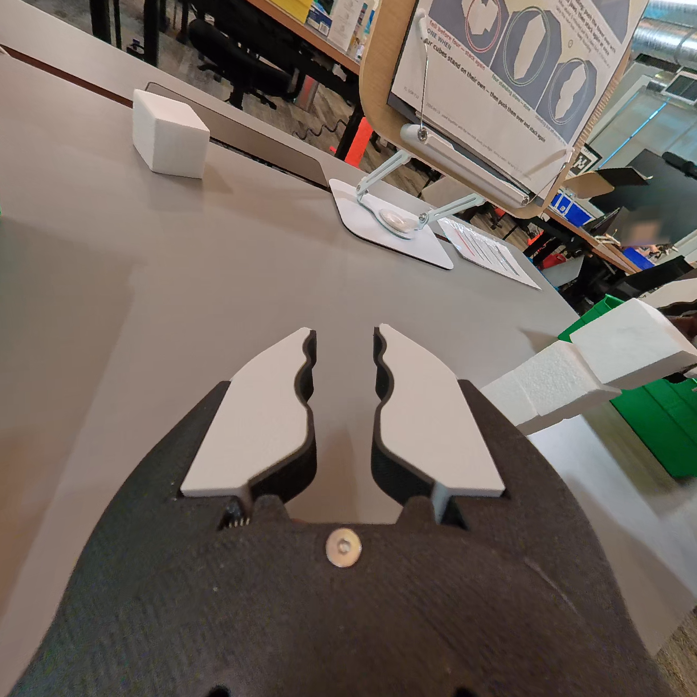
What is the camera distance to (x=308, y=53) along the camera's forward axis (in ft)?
4.614

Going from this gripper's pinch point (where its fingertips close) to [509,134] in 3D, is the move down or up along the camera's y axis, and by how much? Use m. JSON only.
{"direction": "up", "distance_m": 0.252}

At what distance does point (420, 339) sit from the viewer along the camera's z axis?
1.088 ft

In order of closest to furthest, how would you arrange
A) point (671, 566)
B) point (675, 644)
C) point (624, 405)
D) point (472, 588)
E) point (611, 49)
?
1. point (472, 588)
2. point (671, 566)
3. point (611, 49)
4. point (624, 405)
5. point (675, 644)

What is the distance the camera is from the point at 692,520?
375mm

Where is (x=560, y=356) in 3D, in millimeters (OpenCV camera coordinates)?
(179, 7, 247)

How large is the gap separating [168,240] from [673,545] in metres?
0.594

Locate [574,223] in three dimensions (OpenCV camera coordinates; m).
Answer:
(1.971, -1.092, 2.546)

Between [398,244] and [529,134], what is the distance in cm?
20.4

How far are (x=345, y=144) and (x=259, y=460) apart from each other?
2194 millimetres

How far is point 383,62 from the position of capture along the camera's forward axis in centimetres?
28.4

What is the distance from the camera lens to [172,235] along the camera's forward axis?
24.8 cm

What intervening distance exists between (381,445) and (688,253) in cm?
689.3

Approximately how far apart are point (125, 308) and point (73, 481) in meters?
0.106

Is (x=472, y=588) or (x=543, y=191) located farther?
(x=543, y=191)

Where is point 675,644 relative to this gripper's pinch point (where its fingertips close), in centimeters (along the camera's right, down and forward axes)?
(133.3, 121.5, 104.5)

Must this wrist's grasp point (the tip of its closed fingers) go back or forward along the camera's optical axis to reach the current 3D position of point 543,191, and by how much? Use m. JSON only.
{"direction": "forward", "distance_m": 0.274}

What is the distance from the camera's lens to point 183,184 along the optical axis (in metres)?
0.297

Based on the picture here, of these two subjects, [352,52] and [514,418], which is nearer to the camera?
[514,418]

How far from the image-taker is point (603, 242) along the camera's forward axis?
3.238 metres

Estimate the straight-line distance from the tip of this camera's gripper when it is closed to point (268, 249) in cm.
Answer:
19.8

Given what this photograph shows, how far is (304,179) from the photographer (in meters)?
0.458

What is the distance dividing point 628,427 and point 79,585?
0.646 m

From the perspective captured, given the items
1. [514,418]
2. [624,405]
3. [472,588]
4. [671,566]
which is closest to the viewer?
[472,588]

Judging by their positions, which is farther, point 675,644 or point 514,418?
point 675,644

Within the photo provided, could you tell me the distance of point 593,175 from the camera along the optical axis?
6.962 feet

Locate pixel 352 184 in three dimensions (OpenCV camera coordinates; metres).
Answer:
(0.008, -0.303, 0.541)
